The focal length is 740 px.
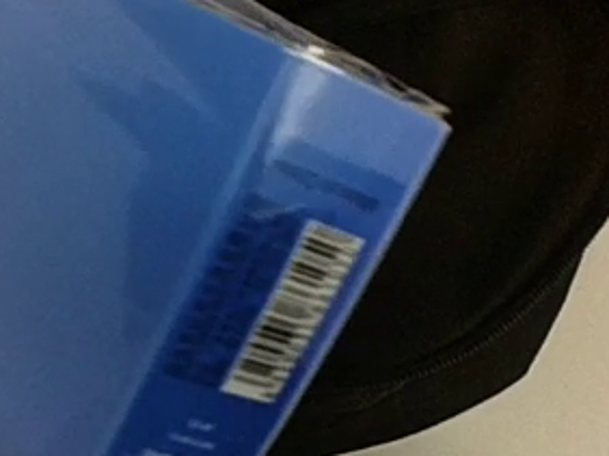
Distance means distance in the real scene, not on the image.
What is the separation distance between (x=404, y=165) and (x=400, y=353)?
0.436 feet

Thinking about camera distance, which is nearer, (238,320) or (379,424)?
(238,320)

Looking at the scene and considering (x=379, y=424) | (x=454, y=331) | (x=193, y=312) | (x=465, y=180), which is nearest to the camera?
(x=193, y=312)

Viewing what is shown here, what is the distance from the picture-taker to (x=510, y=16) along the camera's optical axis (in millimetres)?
272

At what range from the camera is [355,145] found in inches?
2.64

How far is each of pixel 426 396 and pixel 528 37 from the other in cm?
13.8

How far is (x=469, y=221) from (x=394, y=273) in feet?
0.09

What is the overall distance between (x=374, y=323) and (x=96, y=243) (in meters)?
0.14

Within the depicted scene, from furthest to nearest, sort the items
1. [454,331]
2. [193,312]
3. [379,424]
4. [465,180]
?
[379,424]
[465,180]
[454,331]
[193,312]

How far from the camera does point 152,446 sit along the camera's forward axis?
2.85 inches

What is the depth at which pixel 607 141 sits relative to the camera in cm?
21.3

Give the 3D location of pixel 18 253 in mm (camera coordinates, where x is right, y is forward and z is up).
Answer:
(-34, 83, -3)

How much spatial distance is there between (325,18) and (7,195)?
0.24 m

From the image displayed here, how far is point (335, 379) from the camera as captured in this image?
199mm

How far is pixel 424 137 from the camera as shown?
0.227 feet

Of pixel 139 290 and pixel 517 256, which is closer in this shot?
pixel 139 290

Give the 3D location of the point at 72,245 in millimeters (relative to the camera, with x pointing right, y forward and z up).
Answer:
(-25, 77, -2)

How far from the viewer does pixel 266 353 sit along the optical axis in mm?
71

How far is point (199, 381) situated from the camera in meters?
0.07

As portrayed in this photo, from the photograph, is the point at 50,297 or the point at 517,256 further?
the point at 517,256

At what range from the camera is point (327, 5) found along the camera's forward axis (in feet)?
0.99

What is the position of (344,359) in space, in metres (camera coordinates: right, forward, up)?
(0.012, 0.202, -0.036)

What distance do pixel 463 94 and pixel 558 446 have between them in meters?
0.13
